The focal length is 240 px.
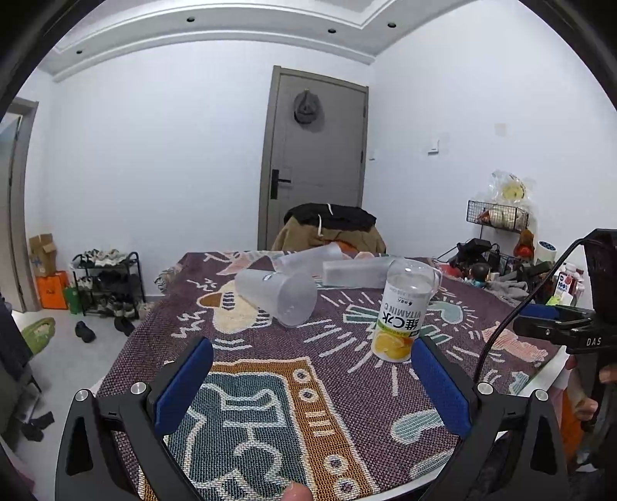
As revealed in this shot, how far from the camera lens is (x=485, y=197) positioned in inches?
30.46

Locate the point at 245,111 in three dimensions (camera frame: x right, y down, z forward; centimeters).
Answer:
(-49.8, -119.9, 148.1)

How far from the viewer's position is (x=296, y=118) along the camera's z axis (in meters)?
1.601

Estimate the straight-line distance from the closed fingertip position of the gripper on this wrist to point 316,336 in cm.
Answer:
22.0

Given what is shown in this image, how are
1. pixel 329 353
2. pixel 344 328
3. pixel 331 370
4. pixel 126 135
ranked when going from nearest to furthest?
1. pixel 331 370
2. pixel 329 353
3. pixel 344 328
4. pixel 126 135

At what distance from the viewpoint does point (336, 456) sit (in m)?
0.153

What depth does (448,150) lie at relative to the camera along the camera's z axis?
40.41 inches

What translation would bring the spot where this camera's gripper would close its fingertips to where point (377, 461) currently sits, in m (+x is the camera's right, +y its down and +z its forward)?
(0.057, 0.129, 0.015)

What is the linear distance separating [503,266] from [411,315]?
743 mm

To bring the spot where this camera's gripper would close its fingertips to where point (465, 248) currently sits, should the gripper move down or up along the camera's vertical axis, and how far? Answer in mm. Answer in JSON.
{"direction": "up", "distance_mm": 102}

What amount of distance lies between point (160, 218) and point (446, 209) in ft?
6.343

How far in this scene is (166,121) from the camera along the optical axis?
130.3 centimetres

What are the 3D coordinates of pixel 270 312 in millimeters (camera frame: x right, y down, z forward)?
(-60, 67, 352)

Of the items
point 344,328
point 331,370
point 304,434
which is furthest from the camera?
point 344,328

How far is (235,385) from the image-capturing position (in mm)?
223

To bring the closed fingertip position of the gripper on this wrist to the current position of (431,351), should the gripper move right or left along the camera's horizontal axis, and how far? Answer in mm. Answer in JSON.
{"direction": "right", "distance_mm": 52}

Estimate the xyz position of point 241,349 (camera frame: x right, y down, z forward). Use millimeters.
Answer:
(-89, 106, 287)

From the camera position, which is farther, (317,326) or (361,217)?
(361,217)

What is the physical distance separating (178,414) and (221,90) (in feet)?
6.659

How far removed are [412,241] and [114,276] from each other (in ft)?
7.096

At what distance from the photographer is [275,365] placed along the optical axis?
26.5cm

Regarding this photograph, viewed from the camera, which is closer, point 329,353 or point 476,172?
point 329,353

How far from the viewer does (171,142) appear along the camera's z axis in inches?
54.26

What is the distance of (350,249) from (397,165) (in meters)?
0.771

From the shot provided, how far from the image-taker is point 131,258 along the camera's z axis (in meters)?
1.471

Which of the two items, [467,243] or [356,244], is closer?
[467,243]

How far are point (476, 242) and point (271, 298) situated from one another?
0.677 metres
